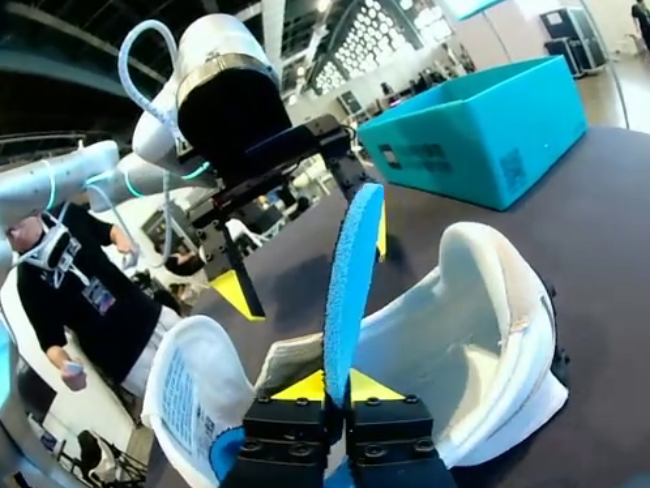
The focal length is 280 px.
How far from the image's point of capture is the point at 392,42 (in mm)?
5546

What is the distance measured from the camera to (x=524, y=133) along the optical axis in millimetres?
257

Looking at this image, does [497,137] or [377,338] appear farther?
[497,137]

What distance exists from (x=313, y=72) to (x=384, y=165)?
7.087 metres

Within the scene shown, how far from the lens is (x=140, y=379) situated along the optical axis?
76.0 cm

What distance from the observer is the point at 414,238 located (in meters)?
0.363

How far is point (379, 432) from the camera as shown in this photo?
65mm

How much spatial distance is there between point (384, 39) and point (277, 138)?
7.653 metres

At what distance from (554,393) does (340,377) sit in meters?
0.130

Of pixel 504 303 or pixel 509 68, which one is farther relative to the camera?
pixel 509 68

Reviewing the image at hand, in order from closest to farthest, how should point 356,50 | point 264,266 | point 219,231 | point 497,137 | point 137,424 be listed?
point 219,231 < point 497,137 < point 264,266 < point 137,424 < point 356,50

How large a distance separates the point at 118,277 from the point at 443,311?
1.061m

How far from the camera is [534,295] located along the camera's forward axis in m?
0.086

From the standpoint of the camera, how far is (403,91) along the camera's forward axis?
6092 millimetres

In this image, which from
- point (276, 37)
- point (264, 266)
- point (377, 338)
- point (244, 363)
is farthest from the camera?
point (276, 37)

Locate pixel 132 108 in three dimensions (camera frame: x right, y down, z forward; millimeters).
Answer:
(-4560, -3313, 4750)

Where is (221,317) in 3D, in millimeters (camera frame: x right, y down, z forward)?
(-234, 160, 568)

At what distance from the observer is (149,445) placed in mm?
1503

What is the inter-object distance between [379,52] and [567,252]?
7.582m

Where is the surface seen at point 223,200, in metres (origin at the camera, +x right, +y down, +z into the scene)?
(-0.076, -0.034, 0.195)

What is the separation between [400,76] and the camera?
5.976 m

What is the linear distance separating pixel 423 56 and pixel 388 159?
723.3 cm

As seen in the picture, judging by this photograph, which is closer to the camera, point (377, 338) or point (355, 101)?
point (377, 338)
